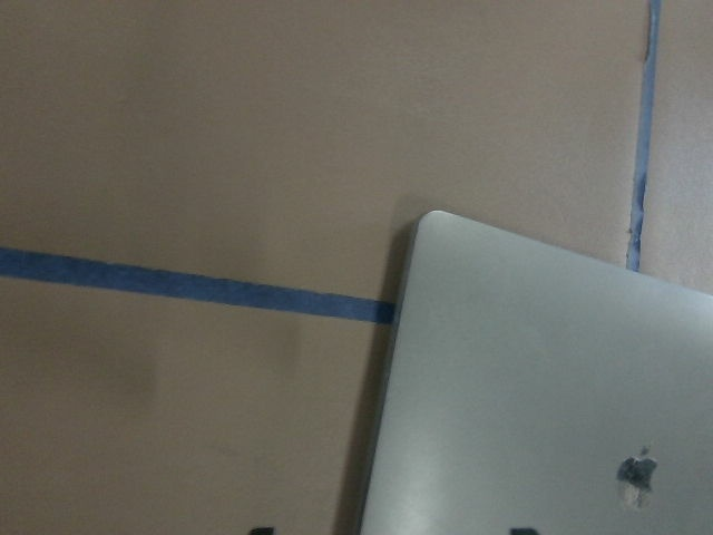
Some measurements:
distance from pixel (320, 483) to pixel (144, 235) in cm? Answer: It's about 12.5cm.
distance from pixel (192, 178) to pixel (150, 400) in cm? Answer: It's about 8.6cm.
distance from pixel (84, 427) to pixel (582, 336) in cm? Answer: It's about 23.2cm.
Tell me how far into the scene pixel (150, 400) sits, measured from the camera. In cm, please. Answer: Its depth is about 19.6cm.
